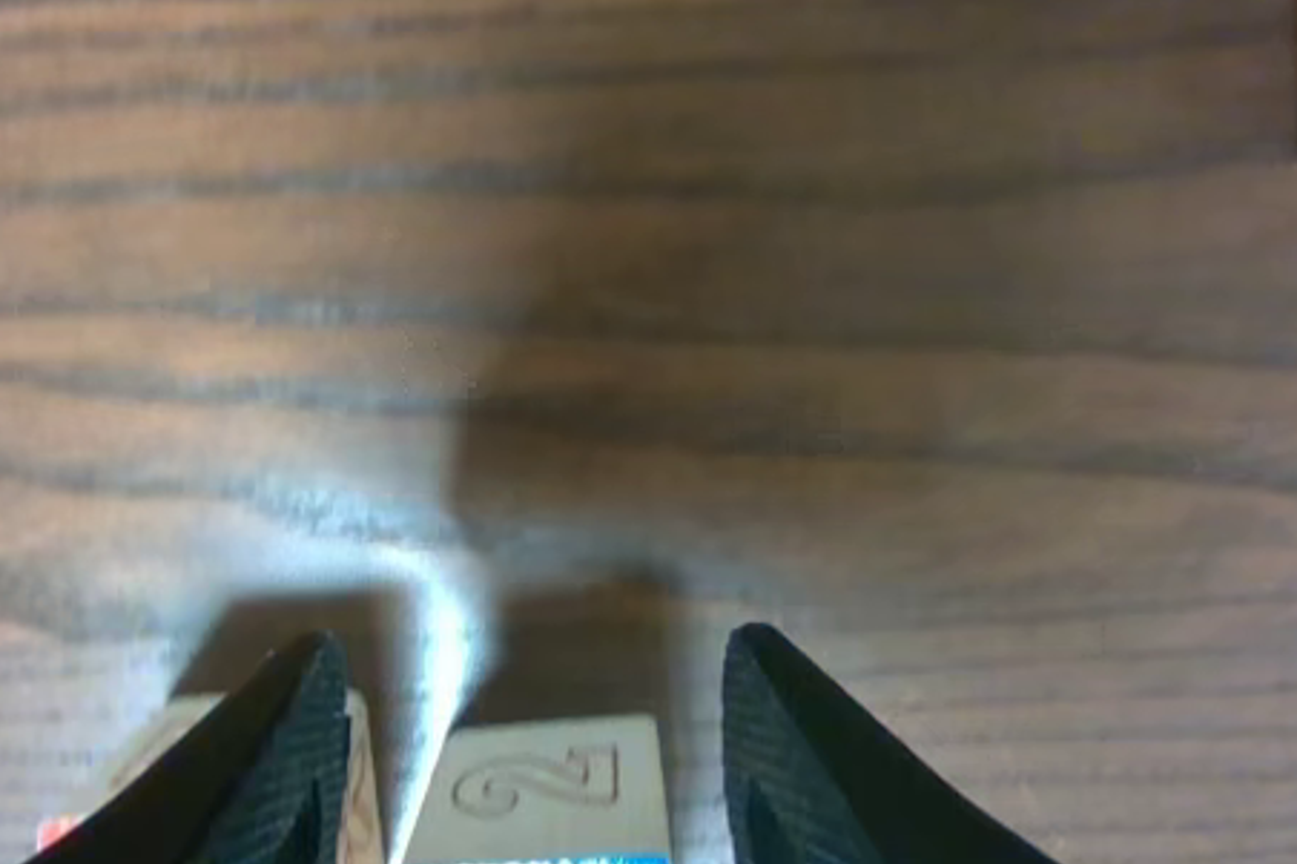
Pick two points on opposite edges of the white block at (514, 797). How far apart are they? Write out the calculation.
Actual span ≈ 2.7 cm
Opposite edges: (428, 797), (664, 797)
Span in the image = 664 - 428 = 236 px
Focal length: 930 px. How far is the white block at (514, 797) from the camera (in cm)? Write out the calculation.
Distance = focal length · actual span / span in the image = 930 · 2.7 / 236 = 10.6 cm
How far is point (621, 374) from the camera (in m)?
0.122
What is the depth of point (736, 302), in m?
0.120
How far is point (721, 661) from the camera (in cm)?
12.5
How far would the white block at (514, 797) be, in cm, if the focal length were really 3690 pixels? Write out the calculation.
Distance = focal length · actual span / span in the image = 3690 · 2.7 / 236 = 42.2 cm
